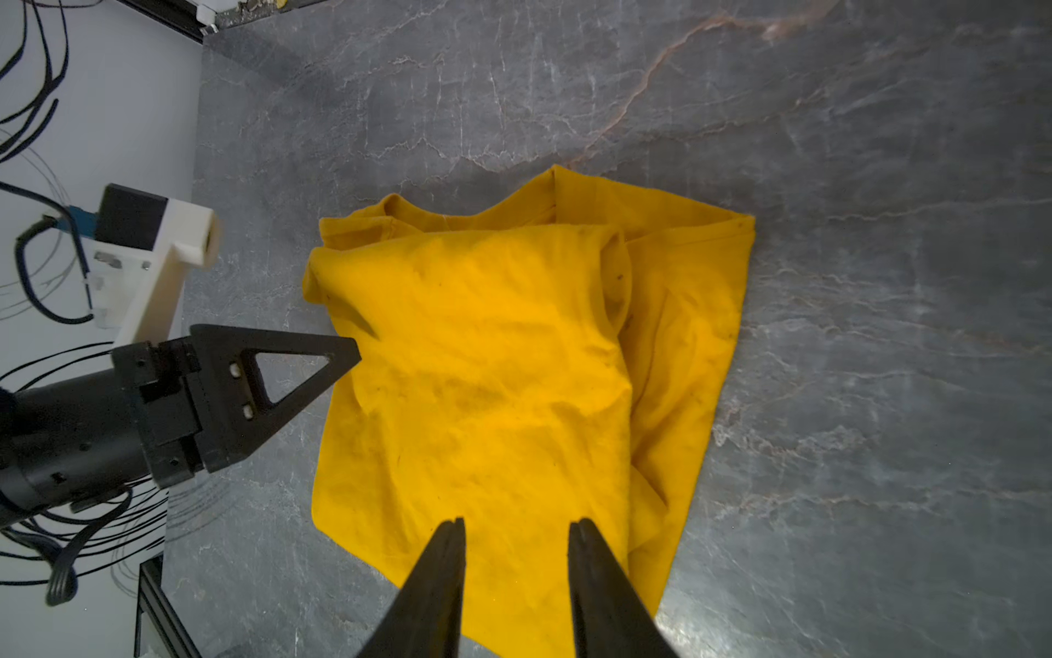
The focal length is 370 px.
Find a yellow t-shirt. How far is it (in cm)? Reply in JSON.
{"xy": [542, 323], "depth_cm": 16.2}
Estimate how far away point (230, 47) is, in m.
0.412
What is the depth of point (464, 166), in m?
0.243
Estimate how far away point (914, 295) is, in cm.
13.6
